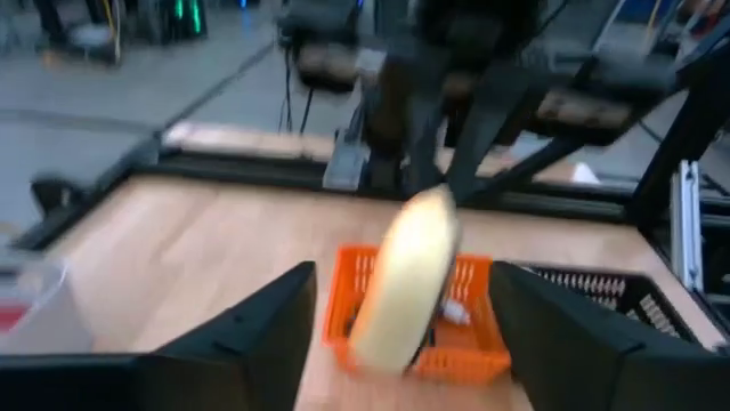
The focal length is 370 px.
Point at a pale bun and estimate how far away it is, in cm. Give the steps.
Pixel: (419, 246)
Opposite edges: (378, 370), (440, 186)
Size in pixels = √((440 − 378)² + (370 − 186)²) = 194 px
True size ≈ 7.9 cm
Depth = focal length × true size ÷ size in pixels = 370 × 7.9 ÷ 194 = 15.1 cm
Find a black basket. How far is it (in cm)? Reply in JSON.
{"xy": [627, 292], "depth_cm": 36.3}
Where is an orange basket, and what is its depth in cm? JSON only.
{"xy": [468, 357], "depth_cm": 27.4}
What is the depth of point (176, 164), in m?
0.533
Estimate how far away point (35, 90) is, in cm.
280.9
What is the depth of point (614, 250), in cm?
46.8
